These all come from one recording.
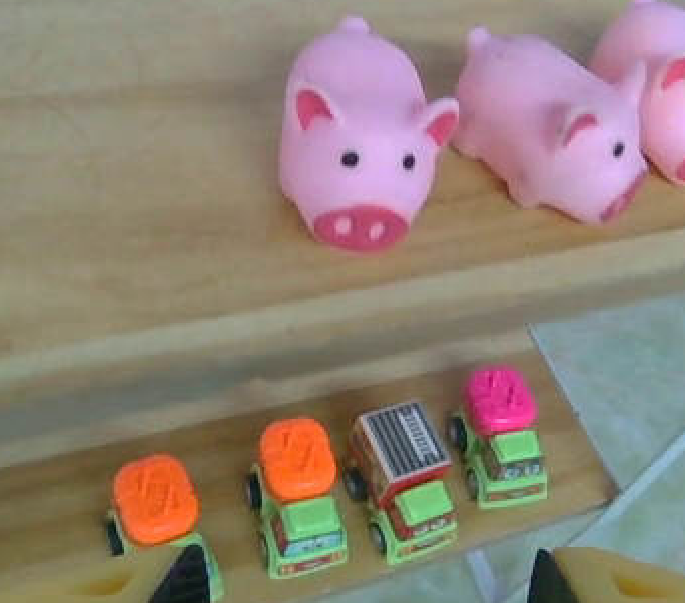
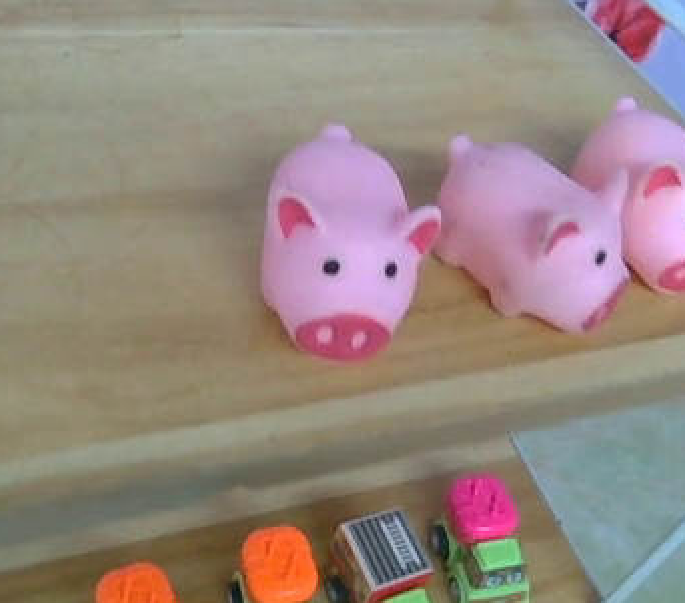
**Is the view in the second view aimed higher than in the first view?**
yes

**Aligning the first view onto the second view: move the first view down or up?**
down

